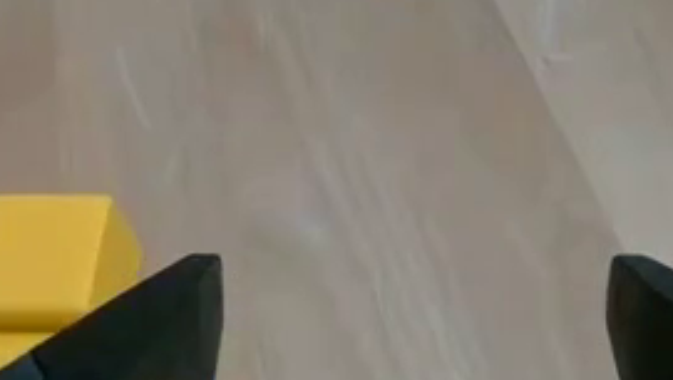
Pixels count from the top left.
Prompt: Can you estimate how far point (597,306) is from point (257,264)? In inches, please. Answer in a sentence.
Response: Measured point to point, point (257,264) and point (597,306) are 3.3 inches apart.

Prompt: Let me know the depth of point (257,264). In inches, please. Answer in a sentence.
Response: Point (257,264) is at a depth of 8.3 inches.

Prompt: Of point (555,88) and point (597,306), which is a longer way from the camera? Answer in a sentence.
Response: Of point (555,88) and point (597,306), the more remote from the camera is point (555,88).

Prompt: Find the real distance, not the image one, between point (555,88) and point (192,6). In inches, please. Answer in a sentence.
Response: Point (192,6) lies at a distance from point (555,88) of about 4.7 inches.

